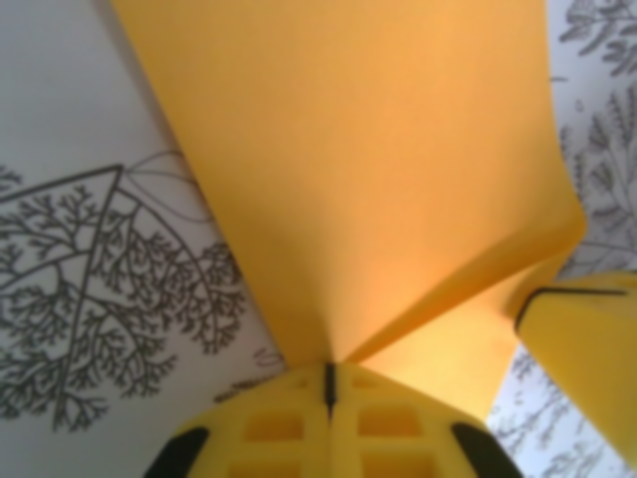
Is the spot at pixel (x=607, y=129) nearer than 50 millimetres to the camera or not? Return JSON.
{"value": false}
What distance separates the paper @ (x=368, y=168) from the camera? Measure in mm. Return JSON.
{"value_mm": 83}
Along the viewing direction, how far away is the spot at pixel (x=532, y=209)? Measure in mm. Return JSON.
{"value_mm": 113}
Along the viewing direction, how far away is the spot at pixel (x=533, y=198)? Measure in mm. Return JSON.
{"value_mm": 112}
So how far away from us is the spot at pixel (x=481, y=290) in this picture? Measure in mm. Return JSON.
{"value_mm": 111}
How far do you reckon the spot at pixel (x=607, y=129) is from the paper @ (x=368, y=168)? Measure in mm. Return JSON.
{"value_mm": 94}
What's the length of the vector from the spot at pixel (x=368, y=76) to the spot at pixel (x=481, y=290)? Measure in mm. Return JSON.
{"value_mm": 68}
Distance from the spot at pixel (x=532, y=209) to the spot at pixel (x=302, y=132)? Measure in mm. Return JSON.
{"value_mm": 77}
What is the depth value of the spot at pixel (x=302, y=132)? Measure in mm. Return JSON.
{"value_mm": 74}
